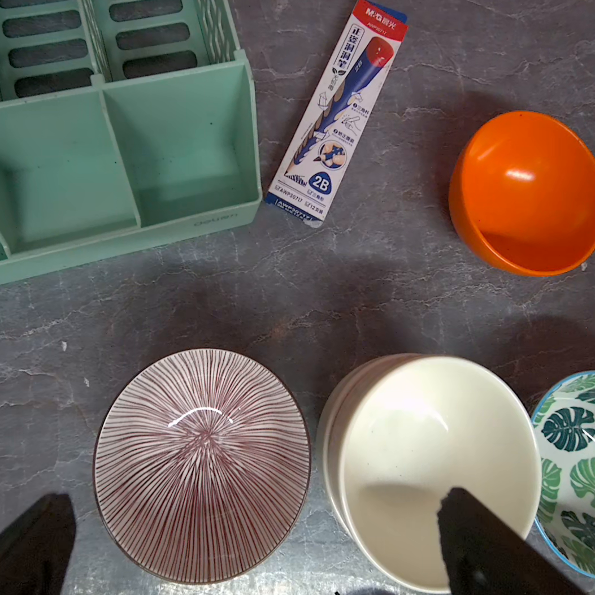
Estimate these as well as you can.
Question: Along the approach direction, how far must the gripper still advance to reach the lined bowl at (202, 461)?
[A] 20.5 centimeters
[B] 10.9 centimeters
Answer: [B]

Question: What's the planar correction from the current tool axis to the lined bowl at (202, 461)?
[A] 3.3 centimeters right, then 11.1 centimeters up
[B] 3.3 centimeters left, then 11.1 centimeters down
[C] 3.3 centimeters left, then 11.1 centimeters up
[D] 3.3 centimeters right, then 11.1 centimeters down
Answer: [B]

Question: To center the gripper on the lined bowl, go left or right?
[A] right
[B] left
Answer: [B]

